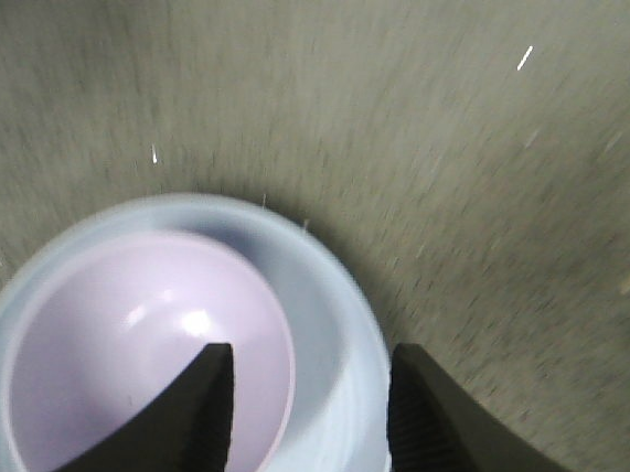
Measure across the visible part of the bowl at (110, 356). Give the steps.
True size ≈ 13.8 cm
Edges: (10, 342), (294, 382)
Size in the image = √((294 - 10)² + (382 - 342)²) = 287 px
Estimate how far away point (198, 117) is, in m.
0.363
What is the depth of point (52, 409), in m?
0.274
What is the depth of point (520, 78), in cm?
37.5
